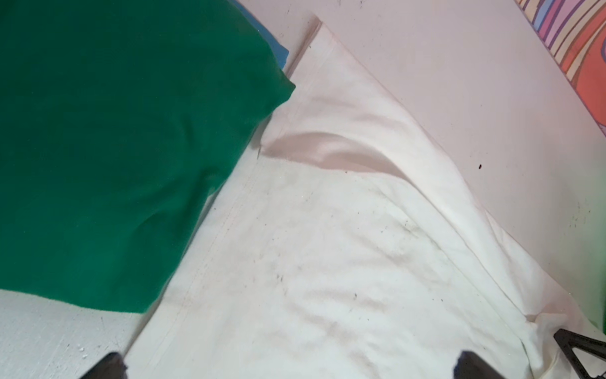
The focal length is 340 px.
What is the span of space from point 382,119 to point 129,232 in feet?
0.81

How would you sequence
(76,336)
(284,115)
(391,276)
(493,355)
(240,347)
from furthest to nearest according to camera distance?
(493,355) > (391,276) > (284,115) > (240,347) > (76,336)

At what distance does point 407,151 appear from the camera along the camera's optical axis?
0.35 meters

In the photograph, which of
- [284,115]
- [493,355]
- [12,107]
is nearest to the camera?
[12,107]

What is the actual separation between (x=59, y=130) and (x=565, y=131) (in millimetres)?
641

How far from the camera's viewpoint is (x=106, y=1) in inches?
6.32

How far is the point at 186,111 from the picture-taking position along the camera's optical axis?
18.6cm

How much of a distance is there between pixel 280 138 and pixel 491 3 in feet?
1.18

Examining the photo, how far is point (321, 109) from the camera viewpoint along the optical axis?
293 millimetres

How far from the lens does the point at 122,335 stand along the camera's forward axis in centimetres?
20.9

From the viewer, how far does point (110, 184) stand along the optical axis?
0.548 feet

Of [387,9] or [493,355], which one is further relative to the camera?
[493,355]

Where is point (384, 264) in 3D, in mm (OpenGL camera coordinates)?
(78, -66, -326)

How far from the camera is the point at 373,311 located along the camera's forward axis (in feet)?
1.04

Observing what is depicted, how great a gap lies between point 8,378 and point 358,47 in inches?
13.34

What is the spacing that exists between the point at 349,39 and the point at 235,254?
20.8 centimetres

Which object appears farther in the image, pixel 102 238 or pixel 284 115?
pixel 284 115

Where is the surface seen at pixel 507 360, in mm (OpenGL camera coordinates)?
(250, -196, -427)

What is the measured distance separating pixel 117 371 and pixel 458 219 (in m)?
0.37

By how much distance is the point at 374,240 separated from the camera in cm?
32.0

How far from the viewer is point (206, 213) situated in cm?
23.8

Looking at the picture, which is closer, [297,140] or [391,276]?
[297,140]

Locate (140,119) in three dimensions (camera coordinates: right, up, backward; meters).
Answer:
(-0.085, 0.034, -0.172)
